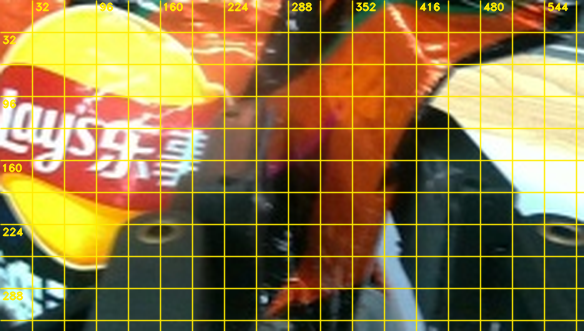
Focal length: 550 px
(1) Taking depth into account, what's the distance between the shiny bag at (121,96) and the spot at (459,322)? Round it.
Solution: ~0.08 metres
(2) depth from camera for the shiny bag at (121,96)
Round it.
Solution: 0.11 metres.
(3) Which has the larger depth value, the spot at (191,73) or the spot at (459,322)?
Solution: I'd go with the spot at (191,73).
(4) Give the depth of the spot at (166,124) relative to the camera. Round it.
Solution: Its depth is about 0.10 metres.
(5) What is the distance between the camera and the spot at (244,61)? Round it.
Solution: 0.09 metres, roughly.
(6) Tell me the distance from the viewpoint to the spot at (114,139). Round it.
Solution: About 0.11 metres.
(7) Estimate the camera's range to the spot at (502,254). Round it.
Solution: The spot at (502,254) sits about 0.07 metres away.
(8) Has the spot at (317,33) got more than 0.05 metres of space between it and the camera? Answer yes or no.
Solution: Yes.
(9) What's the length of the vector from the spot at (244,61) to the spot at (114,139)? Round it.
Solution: My estimate is 0.04 metres.
